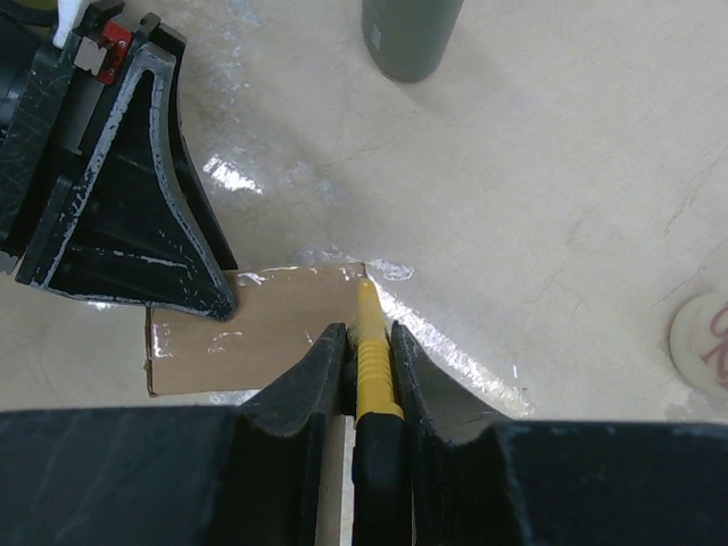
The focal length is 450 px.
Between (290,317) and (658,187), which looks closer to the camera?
(290,317)

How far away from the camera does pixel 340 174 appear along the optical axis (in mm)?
337

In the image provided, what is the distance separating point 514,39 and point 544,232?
158mm

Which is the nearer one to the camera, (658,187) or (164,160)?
(164,160)

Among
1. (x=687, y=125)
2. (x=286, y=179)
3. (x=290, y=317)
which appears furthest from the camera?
(x=687, y=125)

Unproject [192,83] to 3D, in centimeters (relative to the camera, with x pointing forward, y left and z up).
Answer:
(33.6, 13.7, 14.9)

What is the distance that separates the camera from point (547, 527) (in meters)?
0.029

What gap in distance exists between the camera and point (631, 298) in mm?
342

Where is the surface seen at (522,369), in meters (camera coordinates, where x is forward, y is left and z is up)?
(0.333, -0.111, -0.066)

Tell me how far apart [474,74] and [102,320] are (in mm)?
335

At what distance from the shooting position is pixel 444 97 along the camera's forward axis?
1.140ft

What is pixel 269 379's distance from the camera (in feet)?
0.727

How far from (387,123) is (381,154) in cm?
2.5

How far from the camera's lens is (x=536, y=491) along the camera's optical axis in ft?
0.101

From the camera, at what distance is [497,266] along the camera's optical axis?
13.31 inches

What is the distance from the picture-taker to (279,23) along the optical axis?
0.345 metres

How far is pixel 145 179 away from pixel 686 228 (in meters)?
0.381

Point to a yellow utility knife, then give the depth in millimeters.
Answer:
(371, 370), 107 millimeters
